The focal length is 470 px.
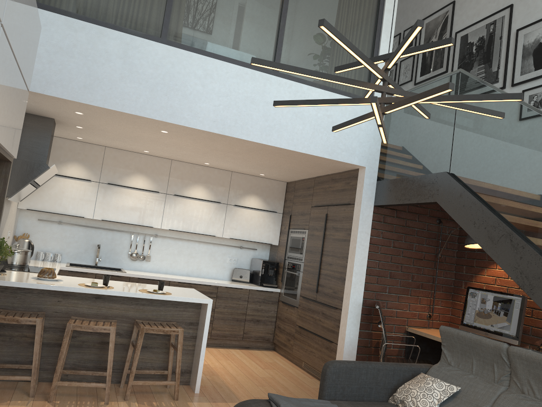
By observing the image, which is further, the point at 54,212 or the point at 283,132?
the point at 54,212

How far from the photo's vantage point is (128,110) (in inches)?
163

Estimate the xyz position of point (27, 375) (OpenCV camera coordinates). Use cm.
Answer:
(-190, 134, 366)

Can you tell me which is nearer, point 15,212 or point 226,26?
point 226,26

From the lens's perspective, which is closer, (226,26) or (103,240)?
(226,26)

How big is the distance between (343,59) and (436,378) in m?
3.30

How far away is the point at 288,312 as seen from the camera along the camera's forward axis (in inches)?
245

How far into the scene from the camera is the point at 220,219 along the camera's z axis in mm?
6579

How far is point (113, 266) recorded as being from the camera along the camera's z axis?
20.7 feet

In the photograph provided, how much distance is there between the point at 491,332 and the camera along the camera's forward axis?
4.62m

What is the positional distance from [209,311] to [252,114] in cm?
193

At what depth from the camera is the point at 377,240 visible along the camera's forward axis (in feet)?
16.7

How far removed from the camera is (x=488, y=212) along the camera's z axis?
363 centimetres

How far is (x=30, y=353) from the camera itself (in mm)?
3992

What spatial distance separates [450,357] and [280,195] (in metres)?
3.79

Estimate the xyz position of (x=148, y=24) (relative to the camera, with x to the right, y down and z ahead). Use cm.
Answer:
(-112, -163, 429)

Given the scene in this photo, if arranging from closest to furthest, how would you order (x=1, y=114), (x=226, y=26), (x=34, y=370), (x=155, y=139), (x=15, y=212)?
(x=1, y=114), (x=34, y=370), (x=226, y=26), (x=155, y=139), (x=15, y=212)

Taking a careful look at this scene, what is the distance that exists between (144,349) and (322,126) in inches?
110

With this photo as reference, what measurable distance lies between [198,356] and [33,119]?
287 cm

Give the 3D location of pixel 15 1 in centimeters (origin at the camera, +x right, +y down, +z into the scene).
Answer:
(-104, -82, 192)

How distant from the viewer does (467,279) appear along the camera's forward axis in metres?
5.27

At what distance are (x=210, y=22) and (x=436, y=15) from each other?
11.8ft

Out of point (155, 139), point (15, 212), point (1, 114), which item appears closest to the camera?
point (1, 114)
